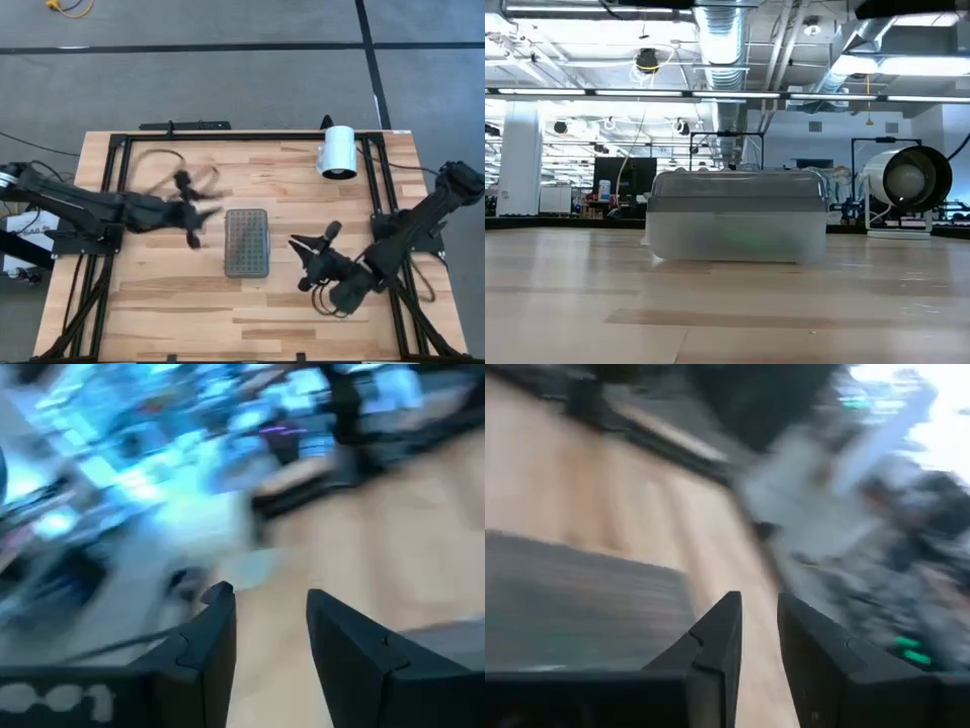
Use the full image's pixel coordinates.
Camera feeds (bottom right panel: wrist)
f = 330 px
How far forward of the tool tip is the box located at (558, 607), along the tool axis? About 11.7 centimetres, forward only.
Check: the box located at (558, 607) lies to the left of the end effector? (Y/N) Y
